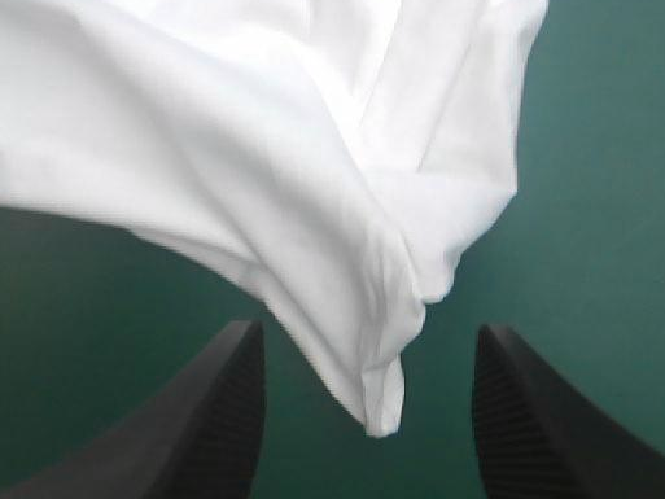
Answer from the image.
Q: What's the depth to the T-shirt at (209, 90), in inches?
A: Depth: 9.7 in.
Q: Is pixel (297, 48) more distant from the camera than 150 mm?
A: Yes
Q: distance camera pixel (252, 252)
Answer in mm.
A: Looks like 273 mm.
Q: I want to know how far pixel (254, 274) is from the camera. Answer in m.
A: Maybe 0.285 m.
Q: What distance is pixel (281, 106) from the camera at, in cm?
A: Depth: 24.9 cm.
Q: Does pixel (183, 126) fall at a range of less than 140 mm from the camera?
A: No
